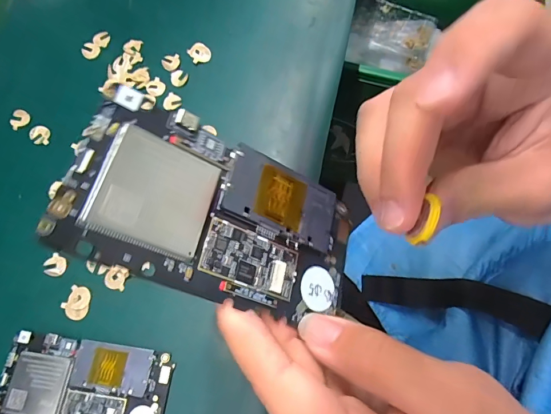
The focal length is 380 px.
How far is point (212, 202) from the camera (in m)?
0.15
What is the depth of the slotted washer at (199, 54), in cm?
38.2
